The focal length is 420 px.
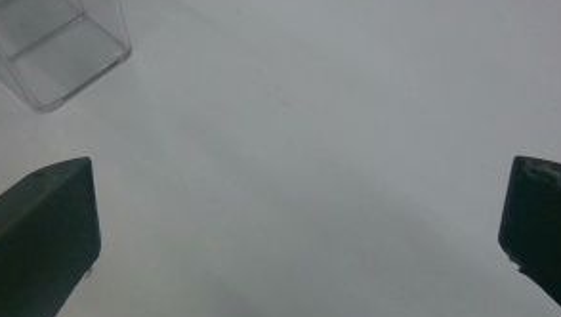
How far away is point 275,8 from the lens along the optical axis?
0.252 metres

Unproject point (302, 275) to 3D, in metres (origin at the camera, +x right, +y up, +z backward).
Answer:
(0.009, -0.048, -0.173)

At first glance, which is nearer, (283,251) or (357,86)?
(283,251)

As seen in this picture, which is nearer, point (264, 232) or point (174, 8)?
point (264, 232)

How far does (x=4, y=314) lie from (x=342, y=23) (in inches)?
9.13

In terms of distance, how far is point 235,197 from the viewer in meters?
0.187

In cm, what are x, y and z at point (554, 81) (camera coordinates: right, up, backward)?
(15.5, 4.4, -24.1)

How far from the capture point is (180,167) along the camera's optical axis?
7.57 inches

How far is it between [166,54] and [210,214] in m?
0.099

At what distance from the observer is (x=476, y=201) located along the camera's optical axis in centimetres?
19.8

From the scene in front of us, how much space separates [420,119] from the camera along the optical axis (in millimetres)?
220

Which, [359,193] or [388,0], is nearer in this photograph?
[359,193]

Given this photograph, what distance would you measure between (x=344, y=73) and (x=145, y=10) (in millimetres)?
124

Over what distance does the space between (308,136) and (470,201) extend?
3.20 inches

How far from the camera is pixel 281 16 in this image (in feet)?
0.819

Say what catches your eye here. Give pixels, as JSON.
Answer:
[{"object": "clear box", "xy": [18, 10]}]

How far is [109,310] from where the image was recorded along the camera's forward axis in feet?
0.517

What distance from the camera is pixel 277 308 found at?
0.542 ft
